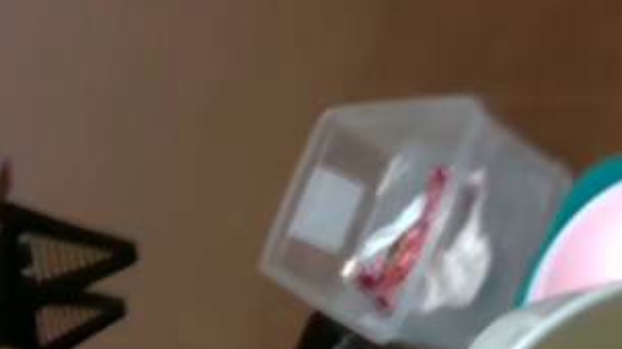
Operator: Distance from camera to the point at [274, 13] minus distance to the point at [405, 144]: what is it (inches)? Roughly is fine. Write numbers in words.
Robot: thirteen inches
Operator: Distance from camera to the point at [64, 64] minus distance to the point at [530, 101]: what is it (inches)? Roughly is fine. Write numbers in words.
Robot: fourteen inches
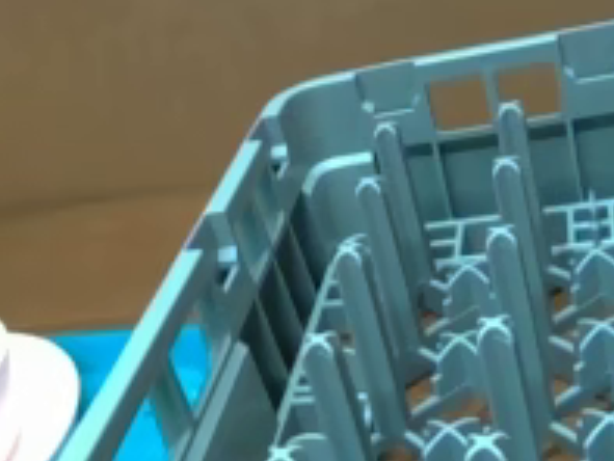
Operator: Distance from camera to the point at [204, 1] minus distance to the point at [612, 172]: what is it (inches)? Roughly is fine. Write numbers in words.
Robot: six inches
